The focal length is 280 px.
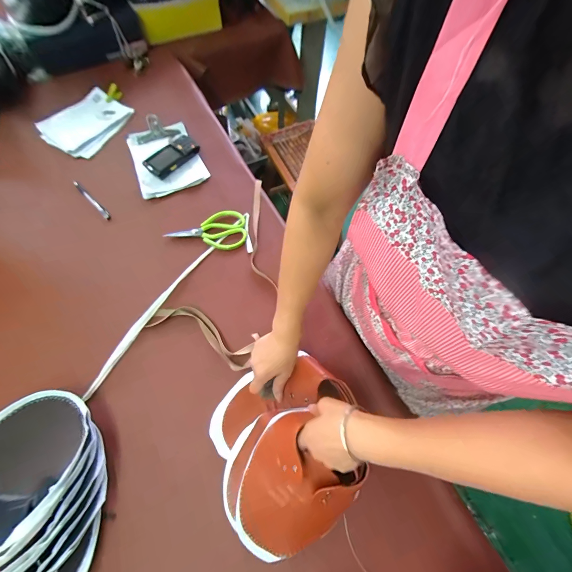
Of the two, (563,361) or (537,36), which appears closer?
(537,36)

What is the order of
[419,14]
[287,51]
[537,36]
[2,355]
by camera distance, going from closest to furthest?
[537,36] < [419,14] < [2,355] < [287,51]

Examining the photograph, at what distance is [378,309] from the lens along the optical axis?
40.5 centimetres

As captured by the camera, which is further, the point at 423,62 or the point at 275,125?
the point at 275,125

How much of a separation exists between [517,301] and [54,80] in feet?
4.458

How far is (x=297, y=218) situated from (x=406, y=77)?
216 millimetres

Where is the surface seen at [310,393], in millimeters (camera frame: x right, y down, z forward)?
(45, 195, 503)

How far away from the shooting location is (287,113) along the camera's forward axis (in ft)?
5.016

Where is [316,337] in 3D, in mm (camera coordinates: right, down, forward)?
(64, 107, 576)

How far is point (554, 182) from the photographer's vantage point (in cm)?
14.7

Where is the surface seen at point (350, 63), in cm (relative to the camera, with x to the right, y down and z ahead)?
(5.7, -19.8, 24.6)

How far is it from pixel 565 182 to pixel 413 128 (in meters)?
0.092

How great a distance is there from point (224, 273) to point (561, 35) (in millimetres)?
581

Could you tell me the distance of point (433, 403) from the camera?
20.12 inches

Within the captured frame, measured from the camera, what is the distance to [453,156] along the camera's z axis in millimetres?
181

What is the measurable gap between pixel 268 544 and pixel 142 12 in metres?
1.639

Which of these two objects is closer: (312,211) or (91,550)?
(312,211)

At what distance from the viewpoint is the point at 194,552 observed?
47.0cm

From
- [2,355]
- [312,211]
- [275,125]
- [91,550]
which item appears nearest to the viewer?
[312,211]

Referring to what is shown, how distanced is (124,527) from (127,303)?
1.812ft

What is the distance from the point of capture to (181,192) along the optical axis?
0.725 metres

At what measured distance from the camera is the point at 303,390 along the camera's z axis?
50.9 cm

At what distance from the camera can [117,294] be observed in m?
0.807
